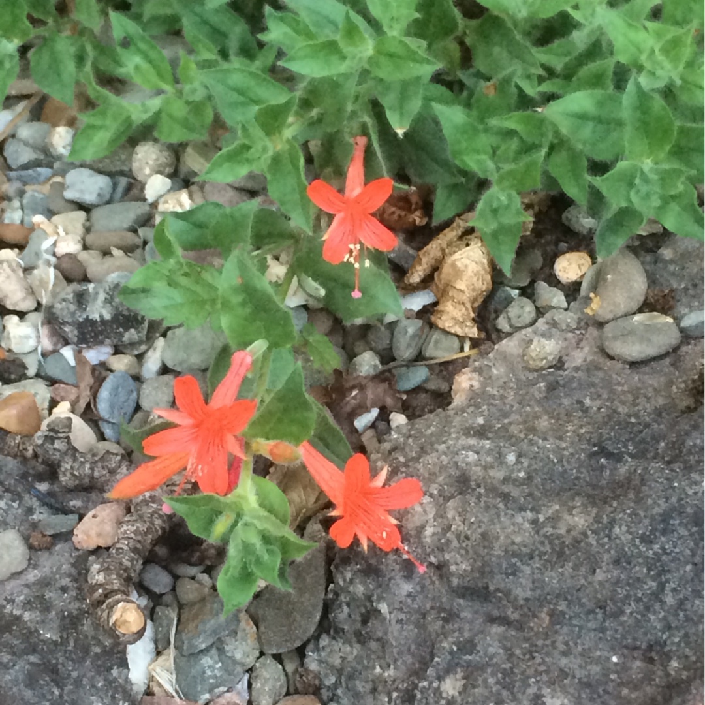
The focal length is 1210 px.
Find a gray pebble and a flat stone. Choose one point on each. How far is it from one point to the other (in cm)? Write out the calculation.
Gray pebble: pixel (640, 337), depth ≈ 31.3 cm
Flat stone: pixel (291, 606), depth ≈ 30.8 cm
Gap in the image plane ≈ 11.3 cm
Depth gap = 31.3 − 30.8 = 0.5 cm
Distance = √(gap in the image plane² + depth gap²) = √(11.3² + 0.5²) = 11.3 cm
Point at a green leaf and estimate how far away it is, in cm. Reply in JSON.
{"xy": [344, 284], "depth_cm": 32.1}
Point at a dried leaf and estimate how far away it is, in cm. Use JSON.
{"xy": [463, 288], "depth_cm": 34.0}
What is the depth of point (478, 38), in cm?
33.7
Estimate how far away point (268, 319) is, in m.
0.275
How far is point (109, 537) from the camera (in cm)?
31.5
